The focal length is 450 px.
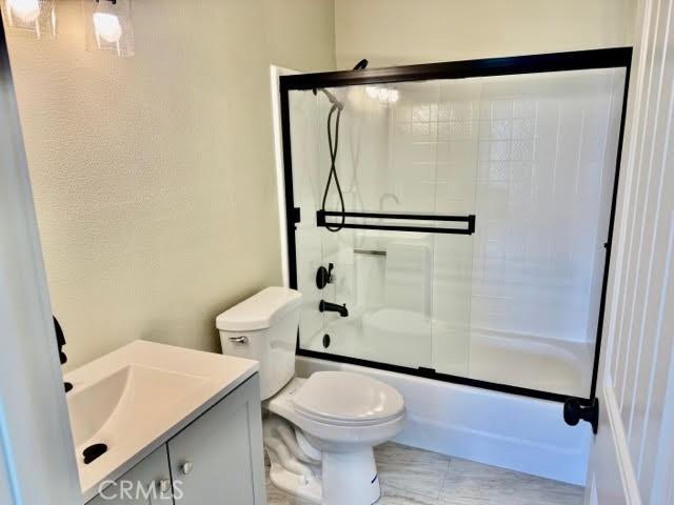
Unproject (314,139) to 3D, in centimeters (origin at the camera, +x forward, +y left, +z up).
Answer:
(260, 13, 65)

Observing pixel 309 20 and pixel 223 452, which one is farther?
pixel 309 20

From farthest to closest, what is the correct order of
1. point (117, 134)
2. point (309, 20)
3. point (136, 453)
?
point (309, 20) → point (117, 134) → point (136, 453)

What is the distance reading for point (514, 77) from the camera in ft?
8.36

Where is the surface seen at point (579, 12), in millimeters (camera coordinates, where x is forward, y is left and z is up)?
(2395, -1293, 1281)

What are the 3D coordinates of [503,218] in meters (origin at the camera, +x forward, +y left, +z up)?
(2.77, -1.03, 0.21)

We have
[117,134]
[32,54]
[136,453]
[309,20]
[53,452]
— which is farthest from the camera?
[309,20]

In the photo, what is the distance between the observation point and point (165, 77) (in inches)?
64.2

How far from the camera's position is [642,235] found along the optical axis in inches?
25.6

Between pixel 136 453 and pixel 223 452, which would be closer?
pixel 136 453

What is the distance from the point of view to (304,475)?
2014 millimetres

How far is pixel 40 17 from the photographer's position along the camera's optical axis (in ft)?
3.85

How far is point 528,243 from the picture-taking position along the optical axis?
108 inches

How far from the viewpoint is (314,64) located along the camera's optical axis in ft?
8.75

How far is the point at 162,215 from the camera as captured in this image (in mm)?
1660

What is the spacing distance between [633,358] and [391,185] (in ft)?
7.39

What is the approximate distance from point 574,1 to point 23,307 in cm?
287

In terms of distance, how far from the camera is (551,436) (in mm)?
2023

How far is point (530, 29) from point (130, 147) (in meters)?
2.21

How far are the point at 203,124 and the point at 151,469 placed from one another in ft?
4.24

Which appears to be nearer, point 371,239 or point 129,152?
point 129,152

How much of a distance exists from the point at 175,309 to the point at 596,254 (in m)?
2.30

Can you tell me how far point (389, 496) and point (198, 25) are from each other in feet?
6.94
